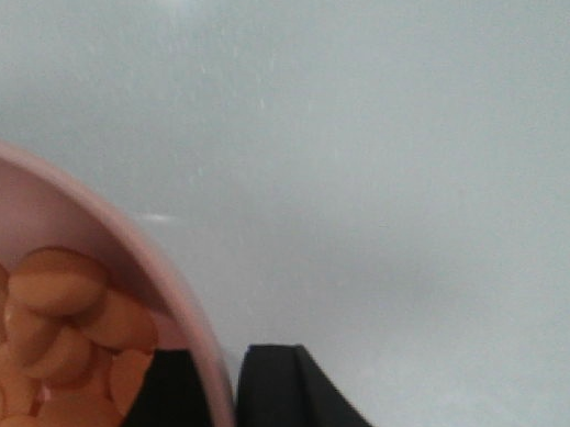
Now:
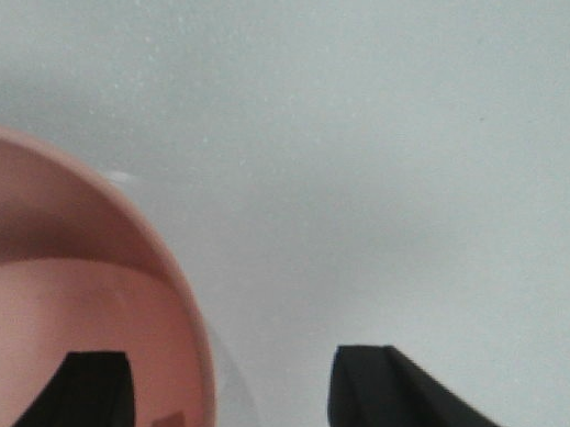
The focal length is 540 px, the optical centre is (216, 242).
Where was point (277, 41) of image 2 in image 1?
[254, 146]
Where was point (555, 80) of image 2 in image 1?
[528, 150]
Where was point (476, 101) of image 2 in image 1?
[452, 179]
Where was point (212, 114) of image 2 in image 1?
[202, 220]
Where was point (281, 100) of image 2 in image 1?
[265, 200]
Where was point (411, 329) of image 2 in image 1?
[424, 411]
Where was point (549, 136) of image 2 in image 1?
[532, 204]
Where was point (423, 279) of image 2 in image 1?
[428, 358]
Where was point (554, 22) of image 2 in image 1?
[518, 95]
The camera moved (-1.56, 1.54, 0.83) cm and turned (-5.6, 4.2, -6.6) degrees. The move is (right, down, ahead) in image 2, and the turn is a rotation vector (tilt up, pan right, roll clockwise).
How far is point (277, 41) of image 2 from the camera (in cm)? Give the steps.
Same point in image 1: (254, 146)
Lens distortion: small
Without the rotation = (254, 146) rotated by (5.6, -4.2, 6.6) degrees = (229, 94)
Shift in y = 94 - 41 = 53 px
Pixels from centre = 94 - 242 = -148 px
Depth = (focal length × move down - pixels from centre × move ahead) / shift = (540 × 1.54 - (-148) × 0.83) / 53 = (831.6 - (-122.84)) / 53 = 954.44 / 53 = 18.0 cm
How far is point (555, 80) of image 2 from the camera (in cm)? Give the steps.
Same point in image 1: (528, 150)
Lens distortion: small
Without the rotation = (528, 150) rotated by (5.6, -4.2, 6.6) degrees = (493, 133)
Shift in x = 493 - 555 = -62 px
Pixels from centre = 493 - 216 = 277 px
Depth = (focal length × move right - pixels from centre × move ahead) / shift = (540 × (-1.56) - 277 × 0.83) / (-62) = (-842.4 - 229.91) / (-62) = -1072.31 / (-62) = 17.3 cm
